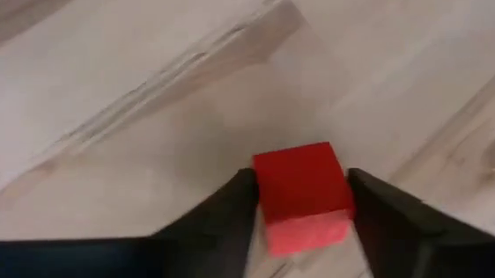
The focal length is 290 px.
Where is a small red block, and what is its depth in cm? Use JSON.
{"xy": [305, 191], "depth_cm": 9.5}
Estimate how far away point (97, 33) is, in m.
0.095
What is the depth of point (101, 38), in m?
0.095
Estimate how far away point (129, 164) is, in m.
0.097
